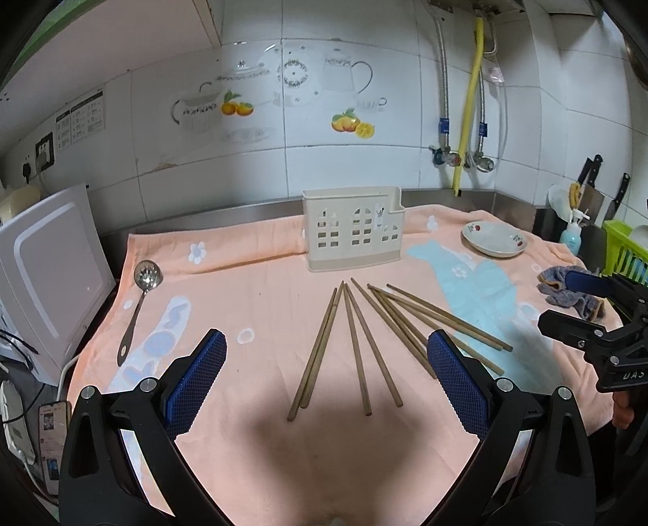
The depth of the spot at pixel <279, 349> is 30.0cm.
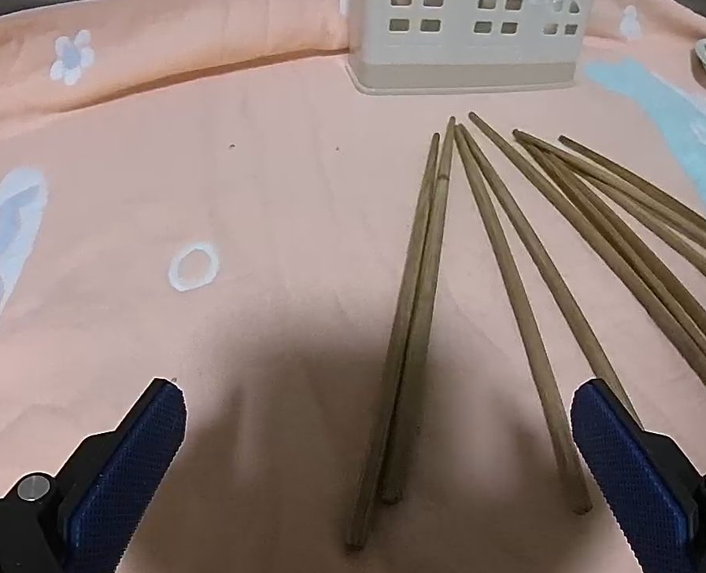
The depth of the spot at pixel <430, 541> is 14.2cm.
